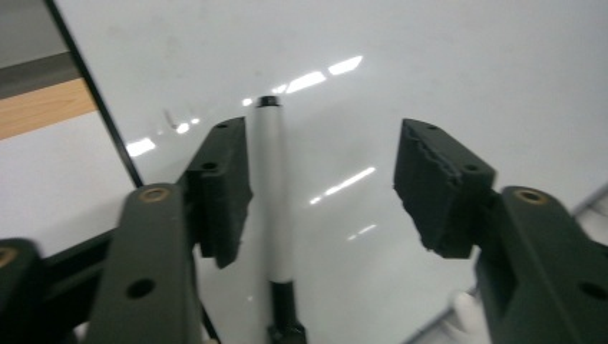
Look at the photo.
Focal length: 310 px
The 3D distance between pixel <327, 238> and pixel <59, 17> comes to 13.2 cm.
Relative to the camera, pixel <327, 238> sits at a depth of 14.1 cm.
Between pixel <59, 17> and pixel <374, 192>, the lens is nearest to pixel <59, 17>.
Pixel <366, 73> sits 15.0 cm from the camera.
The camera sees pixel <138, 39> at a depth of 11.6 cm.
From where the picture was taken, pixel <53, 218> is about 22.4 cm away.
